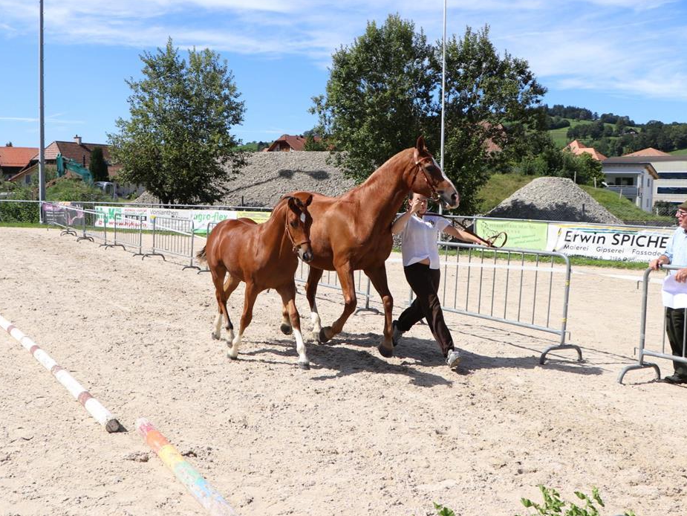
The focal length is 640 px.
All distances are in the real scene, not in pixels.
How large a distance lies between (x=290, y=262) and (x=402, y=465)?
287 cm

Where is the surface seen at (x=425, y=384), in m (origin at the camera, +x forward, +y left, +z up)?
(6.32, -0.81, -1.24)

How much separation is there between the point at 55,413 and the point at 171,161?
38.9m

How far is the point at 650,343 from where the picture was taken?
8901mm

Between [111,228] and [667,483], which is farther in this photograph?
[111,228]

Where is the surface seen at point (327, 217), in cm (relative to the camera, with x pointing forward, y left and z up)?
(718, 18, 46)

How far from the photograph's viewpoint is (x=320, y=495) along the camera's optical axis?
12.6 feet

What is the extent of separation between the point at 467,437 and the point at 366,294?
19.4ft

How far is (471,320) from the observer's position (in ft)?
34.5

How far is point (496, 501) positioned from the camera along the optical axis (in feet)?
12.5

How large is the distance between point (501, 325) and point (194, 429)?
641cm

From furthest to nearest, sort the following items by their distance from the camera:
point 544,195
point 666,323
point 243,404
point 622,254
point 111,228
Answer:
point 544,195 > point 111,228 > point 622,254 > point 666,323 > point 243,404

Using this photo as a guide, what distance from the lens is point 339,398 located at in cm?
577

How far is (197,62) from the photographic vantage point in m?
44.7

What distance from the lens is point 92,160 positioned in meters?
70.4

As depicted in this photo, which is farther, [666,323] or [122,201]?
[122,201]

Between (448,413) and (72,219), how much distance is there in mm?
25992

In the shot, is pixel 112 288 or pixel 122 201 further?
pixel 122 201

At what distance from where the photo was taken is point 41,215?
3175 centimetres

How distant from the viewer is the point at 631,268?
768 inches

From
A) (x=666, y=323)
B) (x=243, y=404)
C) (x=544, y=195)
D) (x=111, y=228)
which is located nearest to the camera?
(x=243, y=404)

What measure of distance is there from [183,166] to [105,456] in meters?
40.4

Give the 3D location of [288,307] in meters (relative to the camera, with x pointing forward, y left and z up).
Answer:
(6.92, 0.60, -0.54)
